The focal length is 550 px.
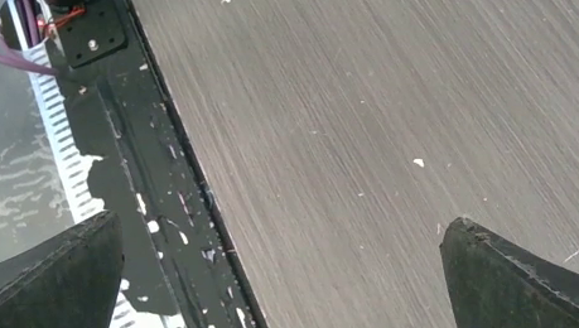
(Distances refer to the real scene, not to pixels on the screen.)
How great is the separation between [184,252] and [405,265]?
0.673 feet

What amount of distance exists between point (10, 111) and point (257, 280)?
0.34m

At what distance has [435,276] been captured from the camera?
0.48 meters

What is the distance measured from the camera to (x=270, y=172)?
533mm

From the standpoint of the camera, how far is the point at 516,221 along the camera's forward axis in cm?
48.1

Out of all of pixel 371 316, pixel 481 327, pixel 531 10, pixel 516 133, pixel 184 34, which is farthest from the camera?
pixel 184 34

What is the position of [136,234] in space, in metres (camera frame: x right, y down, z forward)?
(-0.148, 0.068, 0.529)

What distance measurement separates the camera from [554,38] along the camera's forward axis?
530 millimetres

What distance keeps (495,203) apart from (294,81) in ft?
0.75

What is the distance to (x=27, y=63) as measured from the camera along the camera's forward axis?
23.91 inches

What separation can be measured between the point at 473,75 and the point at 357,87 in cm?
11.3

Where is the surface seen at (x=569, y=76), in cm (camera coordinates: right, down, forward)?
(26.7, -8.4, 51.6)

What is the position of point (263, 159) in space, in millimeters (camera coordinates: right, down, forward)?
(-26, -4, 538)

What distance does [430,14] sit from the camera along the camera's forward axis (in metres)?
0.56

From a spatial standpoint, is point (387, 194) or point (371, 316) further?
point (387, 194)

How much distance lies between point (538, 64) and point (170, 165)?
374 millimetres

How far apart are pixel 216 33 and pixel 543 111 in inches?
13.45

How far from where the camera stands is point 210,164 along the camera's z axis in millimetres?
545

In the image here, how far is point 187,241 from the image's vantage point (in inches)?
20.54

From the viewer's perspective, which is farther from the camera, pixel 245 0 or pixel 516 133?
pixel 245 0

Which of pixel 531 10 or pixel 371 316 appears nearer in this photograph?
pixel 371 316

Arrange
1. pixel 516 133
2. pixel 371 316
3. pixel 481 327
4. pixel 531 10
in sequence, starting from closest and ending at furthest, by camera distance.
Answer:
pixel 481 327 < pixel 371 316 < pixel 516 133 < pixel 531 10

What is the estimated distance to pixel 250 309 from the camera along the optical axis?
50.5 centimetres
